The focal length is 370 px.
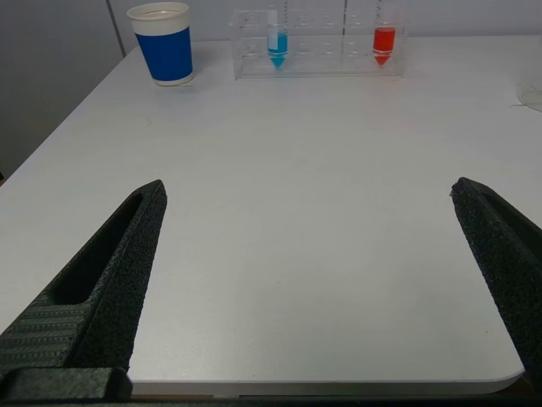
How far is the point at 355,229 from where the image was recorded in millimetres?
300

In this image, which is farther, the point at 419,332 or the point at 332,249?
the point at 332,249

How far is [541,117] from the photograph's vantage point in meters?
0.42

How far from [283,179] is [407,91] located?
0.816 ft

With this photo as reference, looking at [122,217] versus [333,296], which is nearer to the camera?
[122,217]

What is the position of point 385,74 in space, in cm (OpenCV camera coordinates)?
(16.7, -18.8, 52.2)

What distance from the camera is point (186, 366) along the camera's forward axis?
0.23m

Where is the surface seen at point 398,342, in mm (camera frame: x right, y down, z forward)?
(81, 88, 227)

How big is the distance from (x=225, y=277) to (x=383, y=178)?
180 mm

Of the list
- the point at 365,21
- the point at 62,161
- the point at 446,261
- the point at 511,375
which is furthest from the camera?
the point at 365,21

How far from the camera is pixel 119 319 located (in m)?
0.09

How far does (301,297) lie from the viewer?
25.6cm

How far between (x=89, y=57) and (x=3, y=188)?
1.527ft

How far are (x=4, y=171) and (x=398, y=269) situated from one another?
1084 millimetres

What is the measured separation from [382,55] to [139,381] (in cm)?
48.9

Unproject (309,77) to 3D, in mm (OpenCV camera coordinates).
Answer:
(57, -183, 526)

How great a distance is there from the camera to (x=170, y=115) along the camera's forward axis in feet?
1.51

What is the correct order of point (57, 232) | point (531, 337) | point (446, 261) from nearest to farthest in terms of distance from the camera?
point (531, 337) → point (446, 261) → point (57, 232)

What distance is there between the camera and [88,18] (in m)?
0.68

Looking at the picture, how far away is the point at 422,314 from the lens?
0.787 feet

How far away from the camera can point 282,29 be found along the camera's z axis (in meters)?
0.52

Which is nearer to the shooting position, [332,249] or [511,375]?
[511,375]

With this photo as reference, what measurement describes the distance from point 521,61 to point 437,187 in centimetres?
37.0
